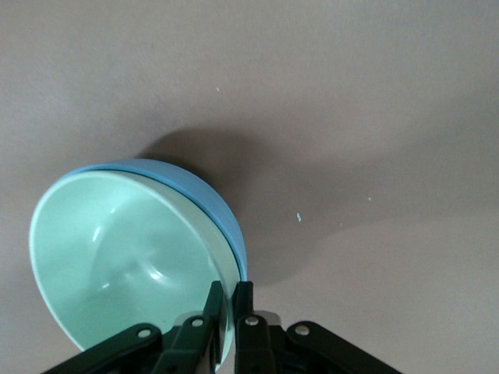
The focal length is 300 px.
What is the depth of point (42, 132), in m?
0.212
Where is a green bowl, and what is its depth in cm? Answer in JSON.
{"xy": [127, 253], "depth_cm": 19.5}
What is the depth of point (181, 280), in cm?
20.1
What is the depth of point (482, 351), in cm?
23.7
